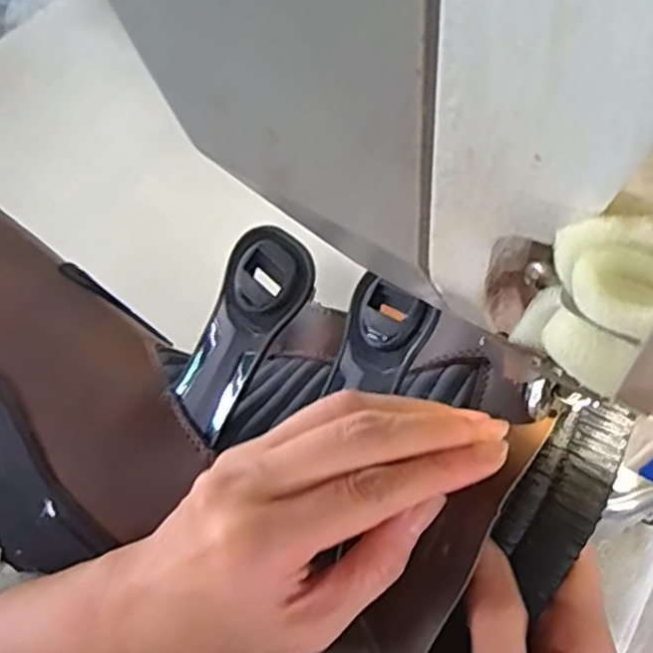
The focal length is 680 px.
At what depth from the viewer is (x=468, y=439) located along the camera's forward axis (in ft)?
0.698

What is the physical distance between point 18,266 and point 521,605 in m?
0.239

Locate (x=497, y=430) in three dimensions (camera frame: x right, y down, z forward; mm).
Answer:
(57, 35, 218)

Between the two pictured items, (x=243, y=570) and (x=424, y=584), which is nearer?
(x=243, y=570)

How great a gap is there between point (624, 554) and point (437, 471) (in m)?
0.230

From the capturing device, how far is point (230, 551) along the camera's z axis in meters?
0.193

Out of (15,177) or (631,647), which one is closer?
(631,647)

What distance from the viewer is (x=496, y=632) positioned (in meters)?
0.204

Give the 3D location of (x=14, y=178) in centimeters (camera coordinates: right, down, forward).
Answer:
(-24.5, -11.2, 61.6)

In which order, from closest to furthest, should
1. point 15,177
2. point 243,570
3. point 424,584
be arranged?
point 243,570, point 424,584, point 15,177

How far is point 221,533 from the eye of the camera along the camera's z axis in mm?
194

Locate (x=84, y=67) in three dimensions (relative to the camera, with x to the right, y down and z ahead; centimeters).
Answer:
(-20.5, -22.0, 67.5)

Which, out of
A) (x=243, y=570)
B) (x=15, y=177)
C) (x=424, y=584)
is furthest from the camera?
(x=15, y=177)

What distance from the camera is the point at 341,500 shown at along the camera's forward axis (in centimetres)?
19.9

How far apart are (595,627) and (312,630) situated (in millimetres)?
94

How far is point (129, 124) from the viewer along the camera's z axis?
0.648m

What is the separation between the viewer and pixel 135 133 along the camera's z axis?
644mm

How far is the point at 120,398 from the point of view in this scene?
286 millimetres

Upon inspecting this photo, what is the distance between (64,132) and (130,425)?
428mm

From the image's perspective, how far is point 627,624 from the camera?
0.353 metres

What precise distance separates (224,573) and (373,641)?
0.065 meters

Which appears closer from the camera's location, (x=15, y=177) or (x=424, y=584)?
(x=424, y=584)

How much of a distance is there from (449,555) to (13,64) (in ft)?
2.079
